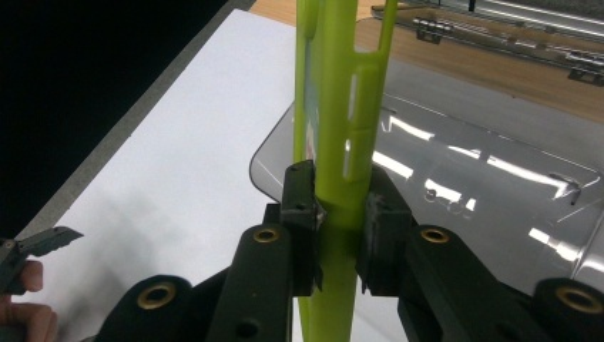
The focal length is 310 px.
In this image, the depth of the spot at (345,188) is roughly 3.2 inches.
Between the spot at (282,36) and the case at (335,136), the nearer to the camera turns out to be the case at (335,136).
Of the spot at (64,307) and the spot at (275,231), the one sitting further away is the spot at (64,307).
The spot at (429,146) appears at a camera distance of 11.8 inches.
